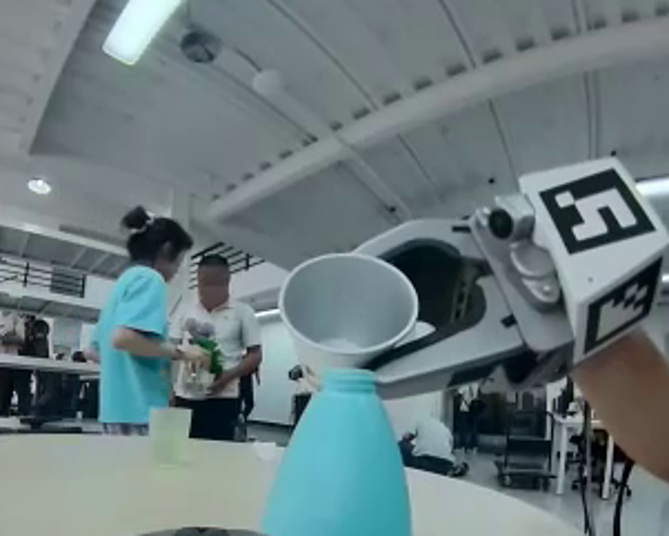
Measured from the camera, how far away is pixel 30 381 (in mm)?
1828

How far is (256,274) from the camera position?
528.0 cm

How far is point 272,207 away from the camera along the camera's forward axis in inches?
146.54

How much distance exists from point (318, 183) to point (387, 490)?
3365 mm

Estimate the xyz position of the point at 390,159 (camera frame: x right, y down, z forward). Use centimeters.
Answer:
(49.4, -92.8, 311.8)

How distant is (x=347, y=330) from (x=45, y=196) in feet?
24.859

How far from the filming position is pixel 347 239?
448.6 centimetres

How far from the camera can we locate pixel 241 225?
12.483 ft

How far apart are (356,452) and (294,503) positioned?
0.119 ft

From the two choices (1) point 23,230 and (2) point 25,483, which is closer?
(2) point 25,483

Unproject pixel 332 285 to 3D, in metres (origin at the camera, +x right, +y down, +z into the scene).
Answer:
(-0.001, 0.011, 0.228)

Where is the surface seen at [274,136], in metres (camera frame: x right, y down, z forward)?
(-0.423, -1.061, 2.754)

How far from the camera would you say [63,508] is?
0.595 ft

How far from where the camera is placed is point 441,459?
10.558 ft

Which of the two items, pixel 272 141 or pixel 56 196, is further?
pixel 56 196

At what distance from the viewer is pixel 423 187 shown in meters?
3.519

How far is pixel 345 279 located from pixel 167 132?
2.806 metres

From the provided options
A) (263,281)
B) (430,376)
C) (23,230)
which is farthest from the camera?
(263,281)

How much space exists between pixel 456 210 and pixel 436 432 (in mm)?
2292

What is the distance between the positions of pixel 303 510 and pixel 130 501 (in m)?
0.259

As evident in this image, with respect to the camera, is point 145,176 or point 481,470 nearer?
point 145,176

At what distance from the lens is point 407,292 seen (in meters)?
0.218

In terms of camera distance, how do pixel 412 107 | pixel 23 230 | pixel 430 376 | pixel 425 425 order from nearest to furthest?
pixel 430 376
pixel 23 230
pixel 412 107
pixel 425 425
